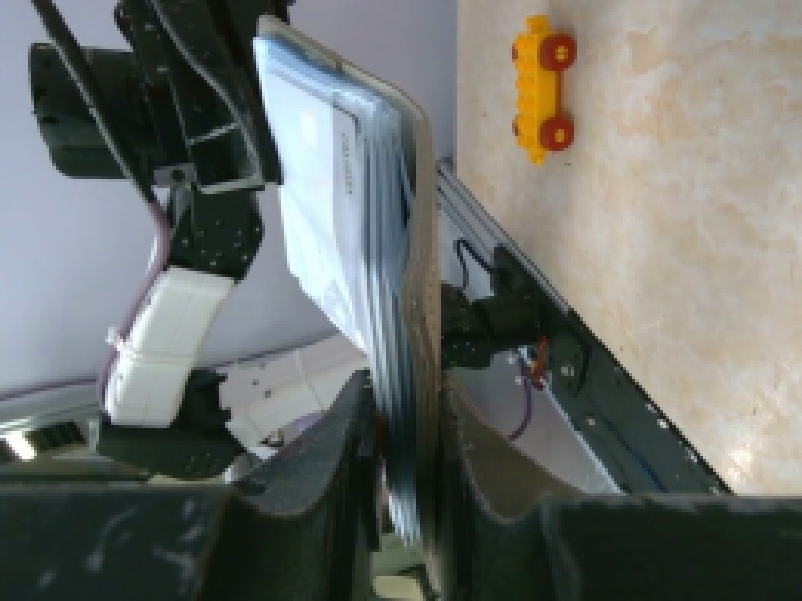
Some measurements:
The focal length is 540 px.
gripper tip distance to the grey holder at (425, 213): 5.5 centimetres
